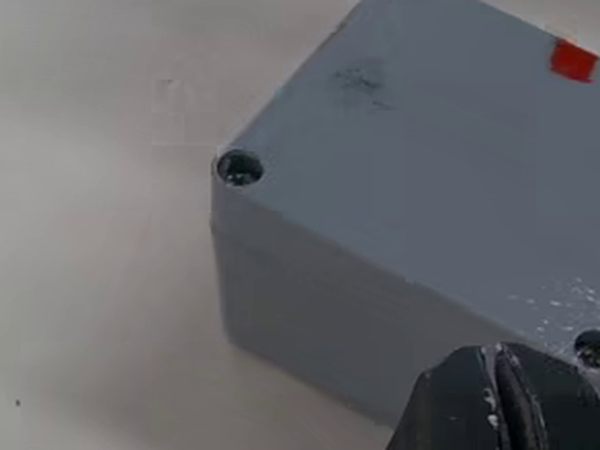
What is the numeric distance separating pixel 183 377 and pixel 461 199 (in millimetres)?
66

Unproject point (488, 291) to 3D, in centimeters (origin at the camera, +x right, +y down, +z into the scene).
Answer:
(2.9, 1.0, 12.3)

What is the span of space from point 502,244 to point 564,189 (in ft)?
0.06

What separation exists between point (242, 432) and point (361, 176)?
55 mm

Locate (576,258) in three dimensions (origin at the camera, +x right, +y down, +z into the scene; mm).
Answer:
(45, 6, 127)

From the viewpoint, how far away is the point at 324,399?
158 millimetres

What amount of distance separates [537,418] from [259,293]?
85 millimetres

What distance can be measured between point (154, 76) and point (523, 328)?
12.5 cm

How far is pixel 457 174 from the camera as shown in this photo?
137 millimetres

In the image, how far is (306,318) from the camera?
147mm

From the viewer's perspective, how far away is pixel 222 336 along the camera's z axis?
6.56 inches

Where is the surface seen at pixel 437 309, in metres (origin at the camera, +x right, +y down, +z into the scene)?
(0.022, 0.014, 0.125)

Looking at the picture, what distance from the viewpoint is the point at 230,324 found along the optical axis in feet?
0.54

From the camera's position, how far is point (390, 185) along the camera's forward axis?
13.5 centimetres

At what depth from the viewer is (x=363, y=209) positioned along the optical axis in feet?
0.43

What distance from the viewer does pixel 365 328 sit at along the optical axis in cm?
13.9

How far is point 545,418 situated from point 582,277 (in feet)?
0.20

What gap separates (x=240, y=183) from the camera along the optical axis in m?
0.14
